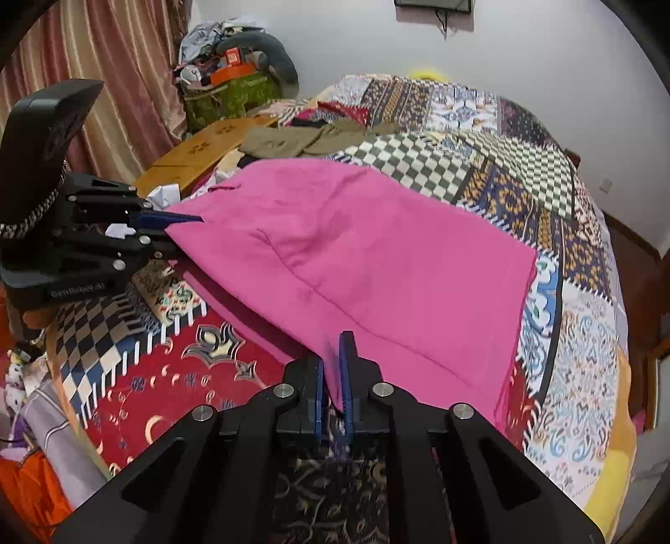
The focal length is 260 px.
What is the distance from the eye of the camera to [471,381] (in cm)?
13.0

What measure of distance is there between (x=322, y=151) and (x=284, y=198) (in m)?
0.284

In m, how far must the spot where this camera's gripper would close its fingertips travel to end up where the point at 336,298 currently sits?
0.035

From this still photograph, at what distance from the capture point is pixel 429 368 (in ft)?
0.435

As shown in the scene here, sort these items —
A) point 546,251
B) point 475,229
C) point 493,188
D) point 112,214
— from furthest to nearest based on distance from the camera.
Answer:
point 493,188, point 546,251, point 475,229, point 112,214

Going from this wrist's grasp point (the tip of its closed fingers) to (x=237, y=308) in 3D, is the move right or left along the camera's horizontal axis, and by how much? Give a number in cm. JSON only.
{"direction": "left", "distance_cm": 5.3}

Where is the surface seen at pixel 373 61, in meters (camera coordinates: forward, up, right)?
(1.090, 1.247, 0.268)

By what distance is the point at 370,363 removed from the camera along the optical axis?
0.097 metres

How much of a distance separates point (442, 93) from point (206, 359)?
2.706 ft

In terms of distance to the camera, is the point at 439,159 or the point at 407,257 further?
the point at 439,159

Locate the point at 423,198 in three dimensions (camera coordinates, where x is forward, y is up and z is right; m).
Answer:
(0.248, 0.082, 0.100)

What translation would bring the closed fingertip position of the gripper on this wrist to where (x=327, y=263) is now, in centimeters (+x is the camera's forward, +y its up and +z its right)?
(4.3, 4.6, -0.1)

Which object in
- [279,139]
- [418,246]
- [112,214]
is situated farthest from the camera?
[279,139]

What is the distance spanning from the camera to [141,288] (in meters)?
0.152

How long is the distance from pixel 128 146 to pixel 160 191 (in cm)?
121.6

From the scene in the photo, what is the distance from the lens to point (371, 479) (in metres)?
0.083

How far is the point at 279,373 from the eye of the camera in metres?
0.117

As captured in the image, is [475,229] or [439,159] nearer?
[475,229]

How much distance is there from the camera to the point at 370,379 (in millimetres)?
88

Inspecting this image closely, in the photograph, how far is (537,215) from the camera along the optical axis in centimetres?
29.8

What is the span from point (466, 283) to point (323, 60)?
169.9cm

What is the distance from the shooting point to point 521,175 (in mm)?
341

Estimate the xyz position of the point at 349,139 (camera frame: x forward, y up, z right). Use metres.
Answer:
(0.458, 0.272, 0.044)

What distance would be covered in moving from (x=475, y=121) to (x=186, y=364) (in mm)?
699

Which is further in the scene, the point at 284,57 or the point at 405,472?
the point at 284,57

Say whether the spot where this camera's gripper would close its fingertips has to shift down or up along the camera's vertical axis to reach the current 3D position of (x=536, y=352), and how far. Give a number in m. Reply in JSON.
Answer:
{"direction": "down", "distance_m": 0.036}

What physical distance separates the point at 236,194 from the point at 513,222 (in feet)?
1.144
